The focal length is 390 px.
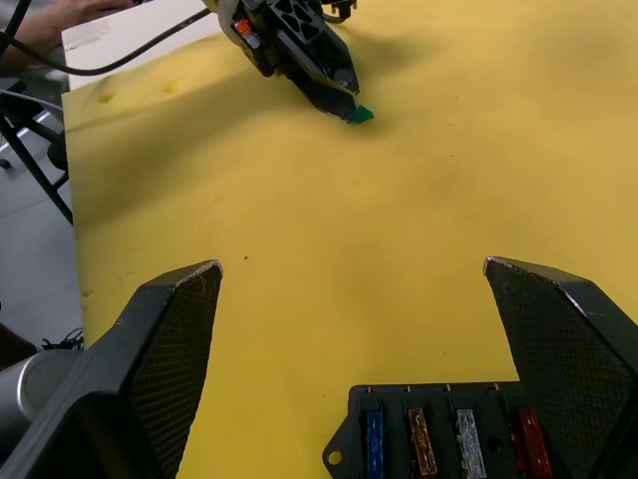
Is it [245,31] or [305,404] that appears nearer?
[305,404]

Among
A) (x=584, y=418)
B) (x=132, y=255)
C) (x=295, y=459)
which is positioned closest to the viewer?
(x=584, y=418)

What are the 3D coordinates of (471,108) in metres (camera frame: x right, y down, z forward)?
(0.104, -0.088, 0.265)

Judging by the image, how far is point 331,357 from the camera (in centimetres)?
17.1

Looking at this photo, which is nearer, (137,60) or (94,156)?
(94,156)

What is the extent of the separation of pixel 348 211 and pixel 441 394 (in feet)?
0.368

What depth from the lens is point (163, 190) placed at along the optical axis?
0.845 feet

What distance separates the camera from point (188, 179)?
261mm

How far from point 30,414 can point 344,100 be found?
1.106 ft

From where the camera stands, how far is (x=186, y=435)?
7.8 centimetres

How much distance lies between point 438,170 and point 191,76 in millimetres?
238

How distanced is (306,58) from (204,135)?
91 mm

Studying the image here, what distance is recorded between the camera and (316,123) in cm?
27.6

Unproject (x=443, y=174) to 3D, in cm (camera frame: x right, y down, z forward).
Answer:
(7.4, -3.7, 23.1)

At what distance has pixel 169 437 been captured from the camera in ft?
0.227

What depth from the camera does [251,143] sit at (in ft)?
0.894

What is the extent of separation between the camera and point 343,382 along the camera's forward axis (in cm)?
16.5

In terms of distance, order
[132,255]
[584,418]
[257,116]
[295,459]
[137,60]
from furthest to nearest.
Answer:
1. [137,60]
2. [257,116]
3. [132,255]
4. [295,459]
5. [584,418]

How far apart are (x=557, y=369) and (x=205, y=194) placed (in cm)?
21.7

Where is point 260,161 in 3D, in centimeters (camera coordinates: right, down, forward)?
(-3.7, -5.0, 26.0)

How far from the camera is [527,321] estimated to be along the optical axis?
0.279 feet

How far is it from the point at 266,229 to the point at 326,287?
5.4 cm

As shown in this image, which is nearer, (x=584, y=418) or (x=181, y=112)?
(x=584, y=418)
